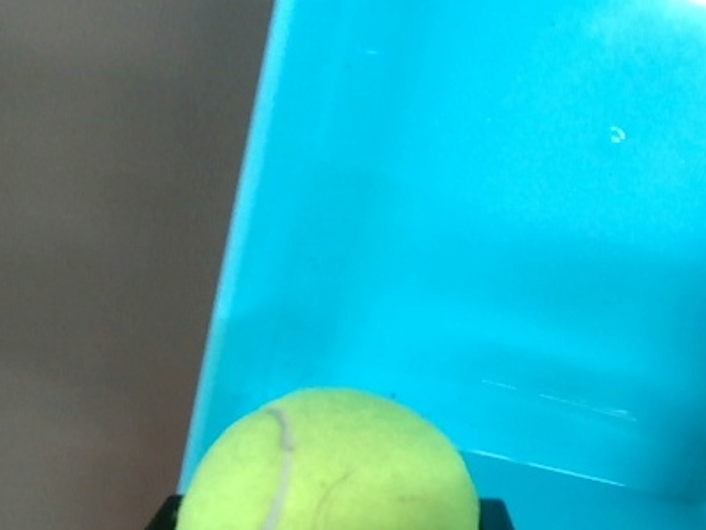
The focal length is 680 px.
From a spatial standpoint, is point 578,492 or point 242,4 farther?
point 578,492

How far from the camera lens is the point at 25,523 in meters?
0.336

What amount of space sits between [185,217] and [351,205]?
6.8 centimetres

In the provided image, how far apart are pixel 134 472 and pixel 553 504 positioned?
195 millimetres

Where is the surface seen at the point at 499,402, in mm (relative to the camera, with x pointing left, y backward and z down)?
(-66, -305, 62)

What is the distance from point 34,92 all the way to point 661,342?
0.916ft

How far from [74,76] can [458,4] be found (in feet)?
0.490

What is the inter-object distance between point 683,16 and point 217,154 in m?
0.187

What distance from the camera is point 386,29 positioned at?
25.7 cm

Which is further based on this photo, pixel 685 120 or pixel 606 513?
pixel 606 513

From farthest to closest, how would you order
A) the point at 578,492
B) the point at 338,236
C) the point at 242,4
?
the point at 578,492
the point at 338,236
the point at 242,4

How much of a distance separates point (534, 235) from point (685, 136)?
7.1 centimetres

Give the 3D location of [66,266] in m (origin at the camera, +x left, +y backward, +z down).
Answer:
(0.121, -0.294, 0.001)

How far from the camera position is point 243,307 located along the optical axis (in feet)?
0.628

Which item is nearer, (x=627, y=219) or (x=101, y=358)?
(x=627, y=219)

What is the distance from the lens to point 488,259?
28.4 centimetres

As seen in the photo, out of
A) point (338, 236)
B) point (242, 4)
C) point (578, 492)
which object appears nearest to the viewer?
point (242, 4)

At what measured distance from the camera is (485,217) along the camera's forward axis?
279 millimetres

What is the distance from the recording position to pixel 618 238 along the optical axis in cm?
27.9

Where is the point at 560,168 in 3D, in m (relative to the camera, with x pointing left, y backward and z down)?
(-0.084, -0.271, -0.039)

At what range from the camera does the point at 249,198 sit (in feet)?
0.534

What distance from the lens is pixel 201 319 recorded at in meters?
0.299

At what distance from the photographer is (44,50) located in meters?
0.266
